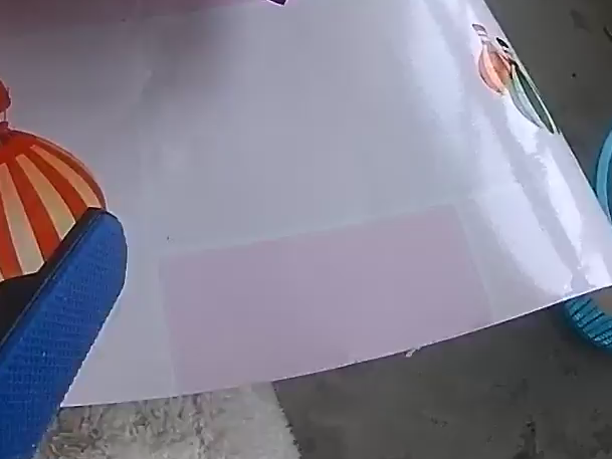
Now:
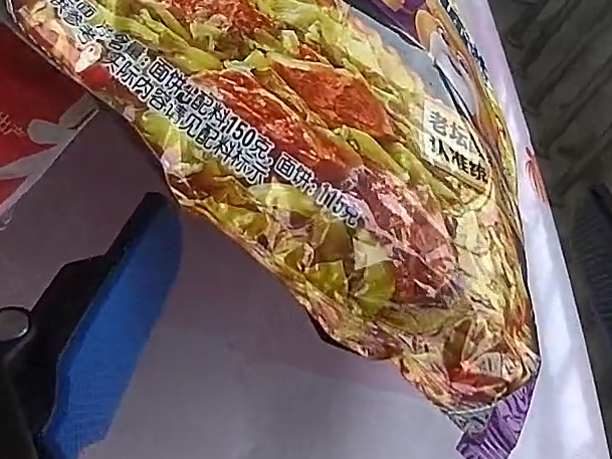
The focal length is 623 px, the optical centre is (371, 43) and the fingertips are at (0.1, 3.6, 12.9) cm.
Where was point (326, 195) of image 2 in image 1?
out of view
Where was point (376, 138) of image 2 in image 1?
out of view
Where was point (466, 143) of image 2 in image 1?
out of view
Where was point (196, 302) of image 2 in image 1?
[94, 5]
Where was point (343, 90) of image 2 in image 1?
out of view
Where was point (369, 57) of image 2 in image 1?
out of view
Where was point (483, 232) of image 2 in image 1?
out of view
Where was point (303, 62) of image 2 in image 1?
out of view
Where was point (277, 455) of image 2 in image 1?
[169, 67]
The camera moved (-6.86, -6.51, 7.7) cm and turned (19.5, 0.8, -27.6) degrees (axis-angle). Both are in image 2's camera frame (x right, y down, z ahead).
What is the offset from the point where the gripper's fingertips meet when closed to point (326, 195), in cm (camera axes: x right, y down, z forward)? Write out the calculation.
Same point in image 1: out of view, so can't triangulate
Estimated depth ≈ 11.6 cm
Right of the camera = (x − centre x) × depth ÷ focal length = (326 − 371) × 11.6 ÷ 623 = -0.8 cm
Down from the camera = (y − centre y) × depth ÷ focal length = (195 − 43) × 11.6 ÷ 623 = 2.8 cm
From the fingertips = (right, down, depth) − fingertips = (-0.8, 2.8, 11.6) − (0.1, 3.6, 12.9) = (-0.9, -0.8, -1.3) cm
Between the fingers? maybe
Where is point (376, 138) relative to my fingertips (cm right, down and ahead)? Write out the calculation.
Same point in image 1: out of view, so can't triangulate
Estimated depth ≈ 14.1 cm
Right of the camera = (x − centre x) × depth ÷ focal length = (376 − 371) × 14.1 ÷ 623 = 0.1 cm
Down from the camera = (y − centre y) × depth ÷ focal length = (138 − 43) × 14.1 ÷ 623 = 2.2 cm
From the fingertips = (right, down, depth) − fingertips = (0.1, 2.2, 14.1) − (0.1, 3.6, 12.9) = (0.0, -1.4, 1.2) cm
Between the fingers? no
